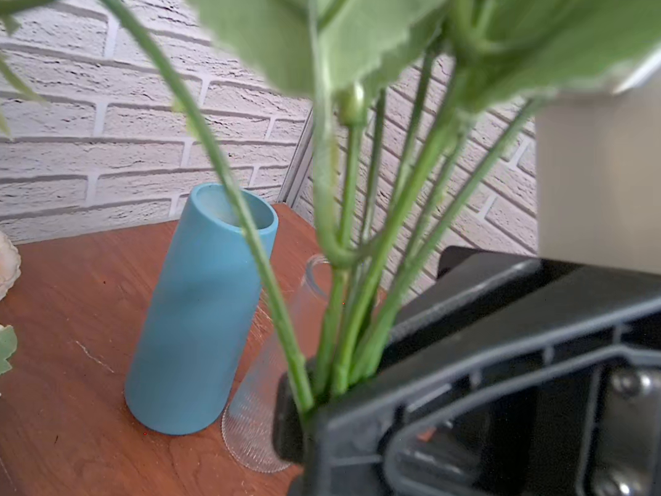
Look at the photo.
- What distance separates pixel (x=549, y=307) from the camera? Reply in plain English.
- Approximately 89 mm.
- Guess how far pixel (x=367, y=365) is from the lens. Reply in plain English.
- Estimated at 82 mm.
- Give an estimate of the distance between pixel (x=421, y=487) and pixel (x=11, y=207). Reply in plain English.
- About 583 mm.
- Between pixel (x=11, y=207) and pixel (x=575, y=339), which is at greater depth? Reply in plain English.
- That would be pixel (x=11, y=207).
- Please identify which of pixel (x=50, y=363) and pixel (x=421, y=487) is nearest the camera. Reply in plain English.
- Pixel (x=421, y=487) is nearer.
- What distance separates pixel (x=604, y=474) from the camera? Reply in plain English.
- I'd say 88 mm.
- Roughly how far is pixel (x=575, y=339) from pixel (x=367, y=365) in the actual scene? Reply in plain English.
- About 42 mm, straight-line.
